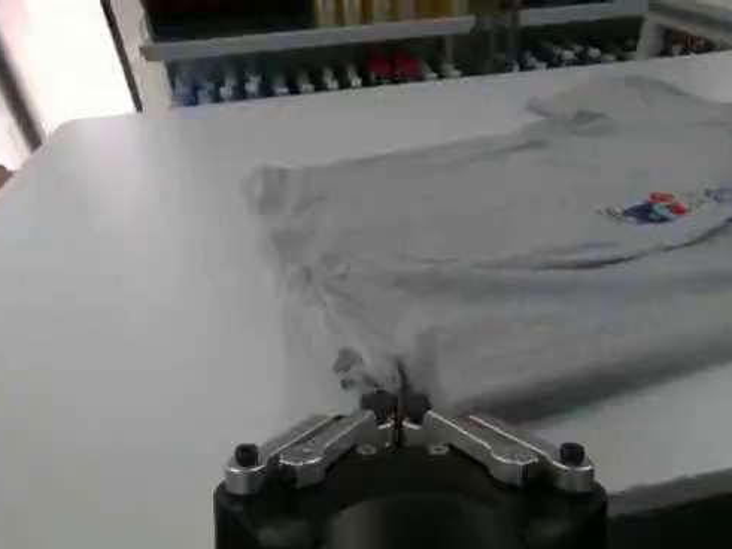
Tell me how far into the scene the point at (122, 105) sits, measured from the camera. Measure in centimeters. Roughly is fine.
It's roughly 198 cm from the lens.

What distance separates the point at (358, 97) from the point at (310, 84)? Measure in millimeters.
I get 863 mm.

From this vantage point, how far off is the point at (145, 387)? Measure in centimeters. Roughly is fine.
Estimated at 27 cm.

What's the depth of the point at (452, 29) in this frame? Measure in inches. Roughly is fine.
About 53 in from the camera.

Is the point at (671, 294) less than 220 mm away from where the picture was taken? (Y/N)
N

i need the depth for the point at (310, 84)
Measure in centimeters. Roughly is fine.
Around 143 cm.

